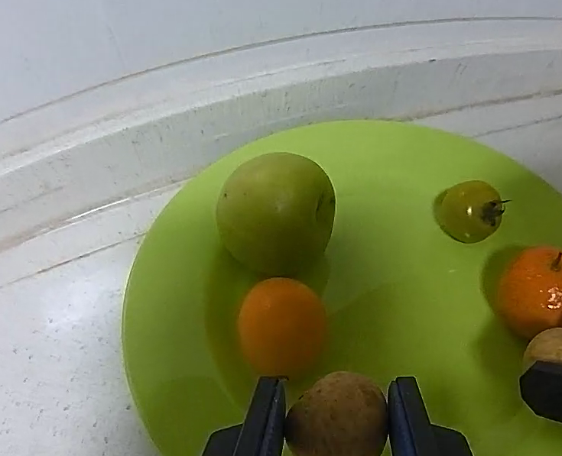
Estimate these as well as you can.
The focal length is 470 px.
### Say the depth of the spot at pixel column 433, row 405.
0.162 m

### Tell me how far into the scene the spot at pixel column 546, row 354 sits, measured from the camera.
0.127 m

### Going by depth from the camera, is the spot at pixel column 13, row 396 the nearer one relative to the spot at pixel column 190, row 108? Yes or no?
yes

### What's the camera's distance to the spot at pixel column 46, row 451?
0.156 m

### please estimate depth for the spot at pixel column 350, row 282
0.202 m

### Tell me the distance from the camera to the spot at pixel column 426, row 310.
0.191 m

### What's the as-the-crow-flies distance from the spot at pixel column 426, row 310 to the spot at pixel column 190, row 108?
0.150 m

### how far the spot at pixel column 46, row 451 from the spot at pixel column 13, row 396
0.032 m

